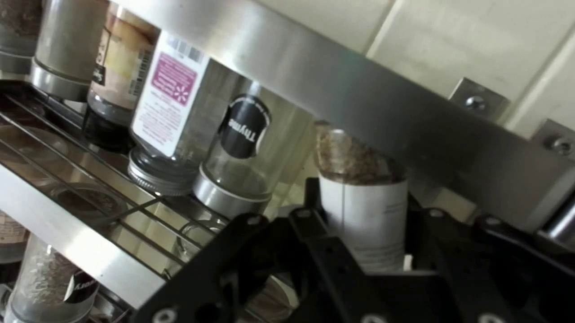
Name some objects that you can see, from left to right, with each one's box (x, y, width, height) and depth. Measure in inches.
1. metal spice rack: [0, 81, 229, 227], 6.0 in
2. clear glass bottle: [0, 125, 68, 138], 8.3 in
3. clear glass bottle: [4, 235, 94, 88], 7.1 in

